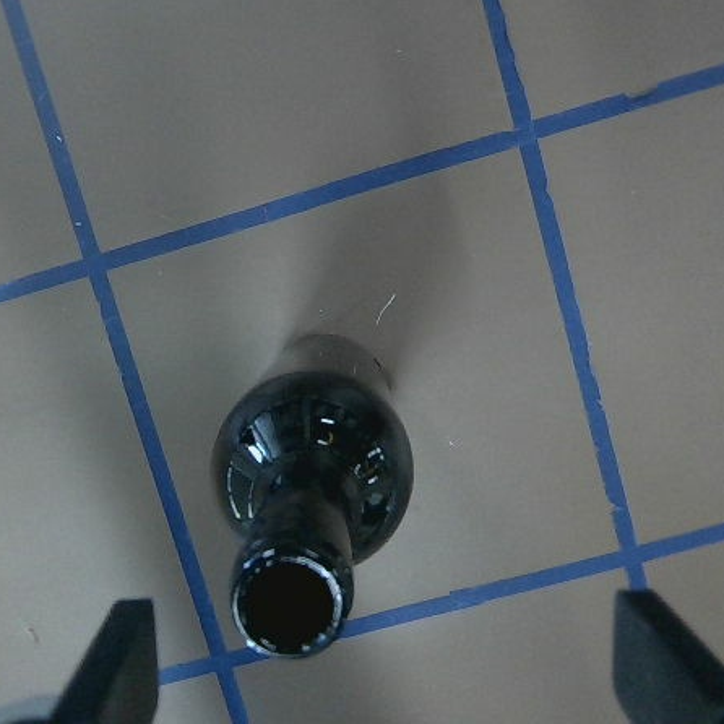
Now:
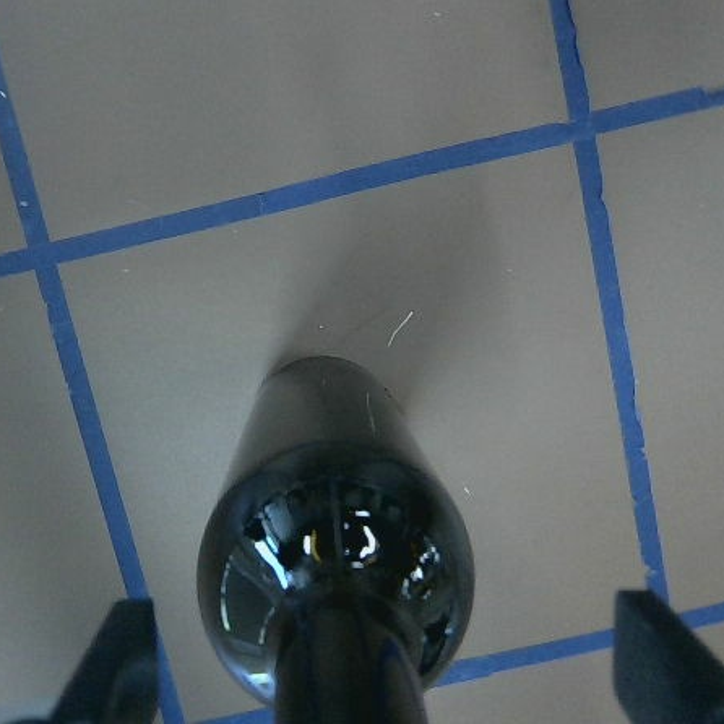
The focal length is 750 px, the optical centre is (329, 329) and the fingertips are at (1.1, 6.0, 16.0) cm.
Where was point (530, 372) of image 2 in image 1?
[497, 341]
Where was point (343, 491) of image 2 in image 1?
[314, 405]
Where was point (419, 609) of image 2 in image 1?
[363, 488]
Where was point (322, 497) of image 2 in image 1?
[296, 409]
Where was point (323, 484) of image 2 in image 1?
[298, 400]
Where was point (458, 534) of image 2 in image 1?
[401, 446]
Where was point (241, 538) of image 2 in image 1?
[237, 446]
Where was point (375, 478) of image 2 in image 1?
[340, 398]
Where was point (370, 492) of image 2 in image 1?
[335, 407]
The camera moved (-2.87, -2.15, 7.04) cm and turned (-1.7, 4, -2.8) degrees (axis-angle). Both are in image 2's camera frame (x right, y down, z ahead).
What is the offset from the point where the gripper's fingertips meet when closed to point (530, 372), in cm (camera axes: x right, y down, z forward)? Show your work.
Match in image 1: (497, 341)
Lens distortion: small
With the camera's turn undone = (497, 341) rotated by (1.7, -4, 2.8) degrees = (443, 326)
Shift in x = 443 - 530 = -87 px
Pixels from centre = 443 - 329 = 114 px
Depth = (focal length * move right - pixels from centre * move ahead) / shift = (750 * (-2.87) - 114 * 7.04) / (-87) = (-2152.5 - 802.56) / (-87) = -2955.06 / (-87) = 34.0 cm
Right of the camera = (x - centre x) * depth / focal length = (530 - 329) * 34.0 / 750 = 9.1 cm
Down from the camera = (y - centre y) * depth / focal length = (372 - 329) * 34.0 / 750 = 1.9 cm
Offset = (right, down, depth) - fingertips = (9.1, 1.9, 34.0) - (1.1, 6.0, 16.0) = (8.0, -4.1, 18.0) cm
Between the fingers? no
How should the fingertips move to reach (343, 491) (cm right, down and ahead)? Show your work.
Match in image 1: (314, 405)
Lens distortion: small
With the camera's turn undone = (314, 405) rotated by (1.7, -4, 2.8) degrees = (258, 381)
Shift in y = 381 - 491 = -110 px
Pixels from centre = 381 - 329 = 52 px
Depth = (focal length * move down - pixels from centre * move ahead) / shift = (750 * (-2.15) - 52 * 7.04) / (-110) = (-1612.5 - 366.08) / (-110) = -1978.58 / (-110) = 18.0 cm
Right of the camera = (x - centre x) * depth / focal length = (343 - 329) * 18.0 / 750 = 0.3 cm
Down from the camera = (y - centre y) * depth / focal length = (491 - 329) * 18.0 / 750 = 3.9 cm
Offset = (right, down, depth) - fingertips = (0.3, 3.9, 18.0) - (1.1, 6.0, 16.0) = (-0.8, -2.1, 2.0) cm
Between the fingers? no
